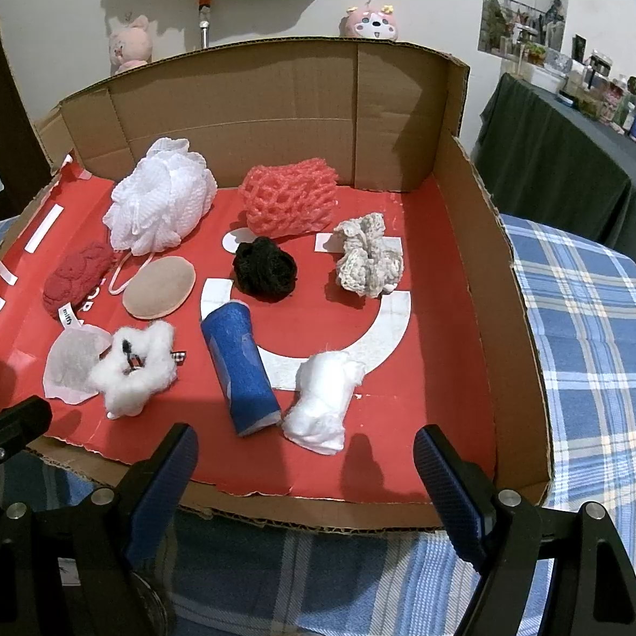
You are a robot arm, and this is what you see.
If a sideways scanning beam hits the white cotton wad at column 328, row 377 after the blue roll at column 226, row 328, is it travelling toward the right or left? right
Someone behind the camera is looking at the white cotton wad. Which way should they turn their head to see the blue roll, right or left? left
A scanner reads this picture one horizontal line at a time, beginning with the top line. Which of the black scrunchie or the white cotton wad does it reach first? the black scrunchie
